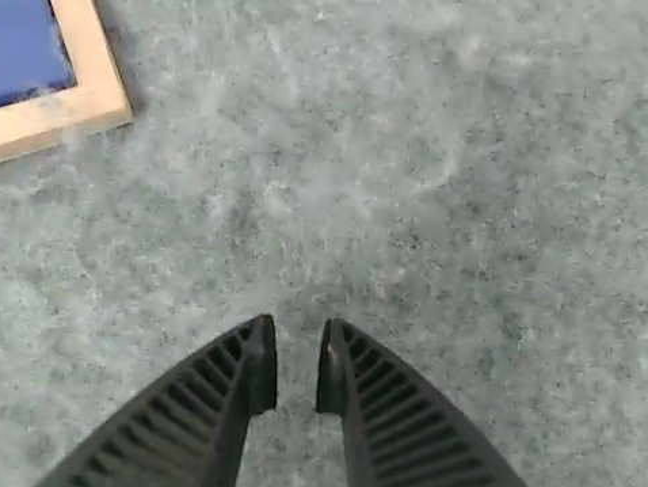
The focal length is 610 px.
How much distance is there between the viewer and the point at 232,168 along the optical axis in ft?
0.52

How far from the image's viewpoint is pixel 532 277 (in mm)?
161

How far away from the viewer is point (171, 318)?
15.0cm

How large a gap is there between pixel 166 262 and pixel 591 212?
112 millimetres

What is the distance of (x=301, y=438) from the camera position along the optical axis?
0.478 ft

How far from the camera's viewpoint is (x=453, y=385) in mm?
152

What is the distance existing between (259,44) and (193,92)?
0.02 meters

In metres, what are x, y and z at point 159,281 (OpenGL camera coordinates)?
(-0.041, -0.009, -0.152)

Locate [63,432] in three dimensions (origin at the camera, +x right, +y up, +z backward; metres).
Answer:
(-0.060, -0.043, -0.141)

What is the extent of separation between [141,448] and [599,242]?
0.13m

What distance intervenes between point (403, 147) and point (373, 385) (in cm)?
7.6

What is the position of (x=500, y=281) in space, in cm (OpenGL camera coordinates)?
(4.5, -1.0, -16.0)

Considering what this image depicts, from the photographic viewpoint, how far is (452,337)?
15.5cm

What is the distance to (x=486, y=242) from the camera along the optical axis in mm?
162

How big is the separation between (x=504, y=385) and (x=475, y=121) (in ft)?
0.23

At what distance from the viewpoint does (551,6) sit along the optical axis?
0.591ft

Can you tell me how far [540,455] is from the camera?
0.493 feet

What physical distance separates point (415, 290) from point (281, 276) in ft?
0.11
